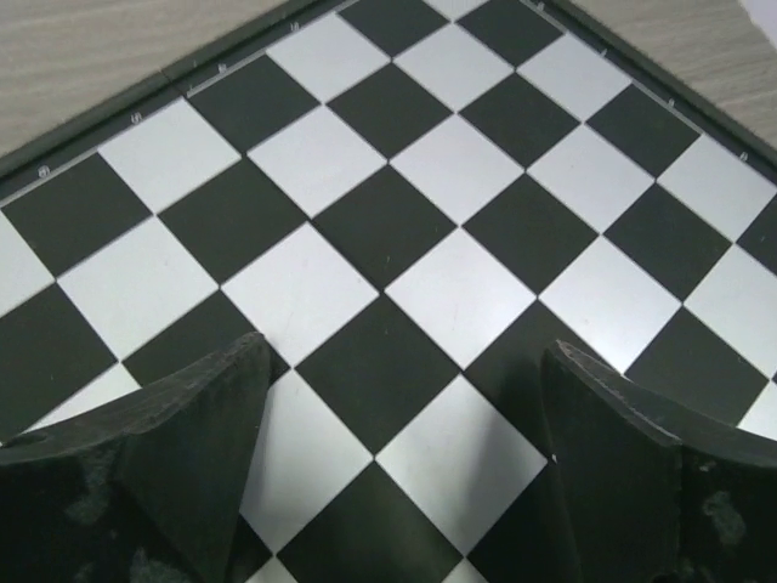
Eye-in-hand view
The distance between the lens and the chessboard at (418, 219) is 18.0 cm.
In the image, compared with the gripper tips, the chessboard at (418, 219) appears higher.
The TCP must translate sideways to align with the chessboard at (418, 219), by 0.5 cm to the right.
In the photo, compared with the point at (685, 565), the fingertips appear higher.
